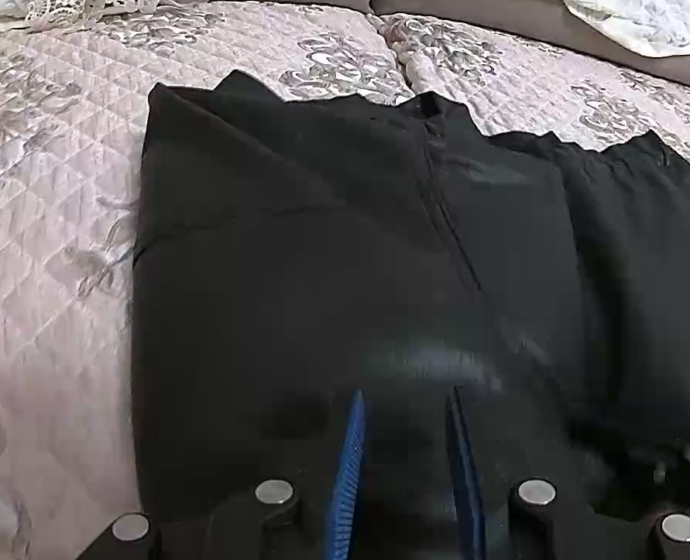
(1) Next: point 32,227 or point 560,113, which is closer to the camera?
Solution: point 32,227
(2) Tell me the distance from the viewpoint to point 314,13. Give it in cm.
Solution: 47.3 centimeters
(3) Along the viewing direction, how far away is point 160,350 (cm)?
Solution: 15.5 centimeters
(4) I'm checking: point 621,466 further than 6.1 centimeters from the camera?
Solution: yes
